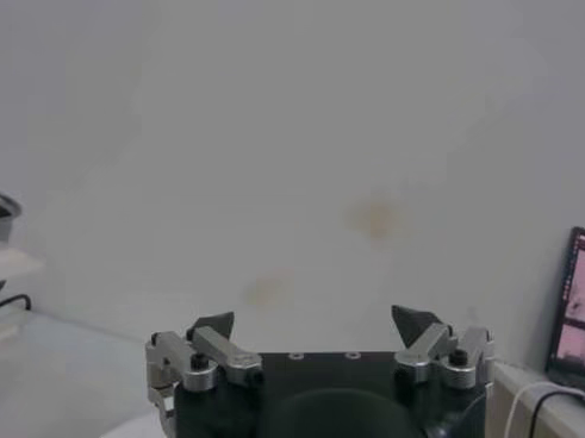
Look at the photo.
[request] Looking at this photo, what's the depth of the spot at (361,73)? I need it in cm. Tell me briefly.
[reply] Along the camera's viewing axis, the spot at (361,73) is 64.8 cm out.
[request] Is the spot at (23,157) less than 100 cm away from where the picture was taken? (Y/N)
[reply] Y.
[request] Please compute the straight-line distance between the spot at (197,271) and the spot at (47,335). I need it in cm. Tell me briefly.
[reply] Straight-line distance, the spot at (197,271) to the spot at (47,335): 24.1 cm.
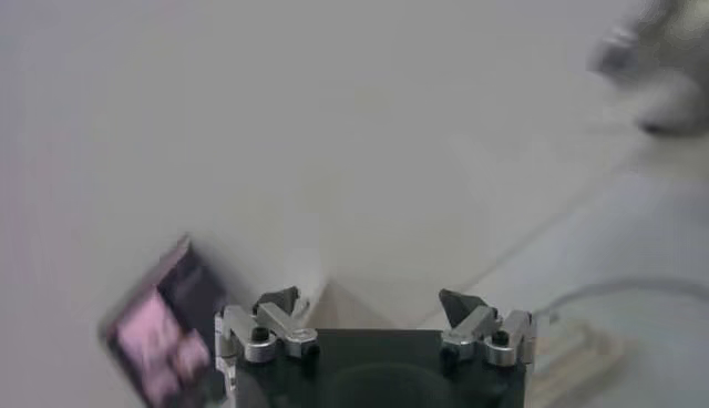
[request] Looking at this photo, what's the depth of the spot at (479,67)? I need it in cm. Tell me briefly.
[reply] Along the camera's viewing axis, the spot at (479,67) is 63.7 cm out.
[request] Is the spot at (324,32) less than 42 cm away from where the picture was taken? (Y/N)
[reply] N.
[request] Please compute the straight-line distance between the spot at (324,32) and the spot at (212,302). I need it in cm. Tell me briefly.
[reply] Straight-line distance, the spot at (324,32) to the spot at (212,302): 58.1 cm.
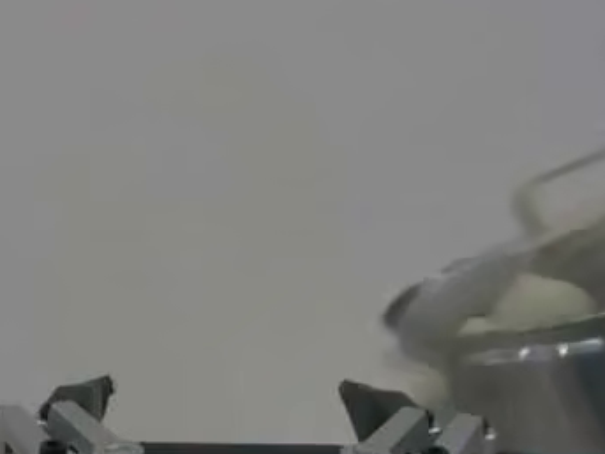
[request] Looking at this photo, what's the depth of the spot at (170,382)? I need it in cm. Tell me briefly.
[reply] Along the camera's viewing axis, the spot at (170,382) is 64.6 cm out.
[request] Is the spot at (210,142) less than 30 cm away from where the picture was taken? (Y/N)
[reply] N.
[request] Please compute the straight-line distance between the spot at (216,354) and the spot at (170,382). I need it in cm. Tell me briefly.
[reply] Straight-line distance, the spot at (216,354) to the spot at (170,382): 6.4 cm.
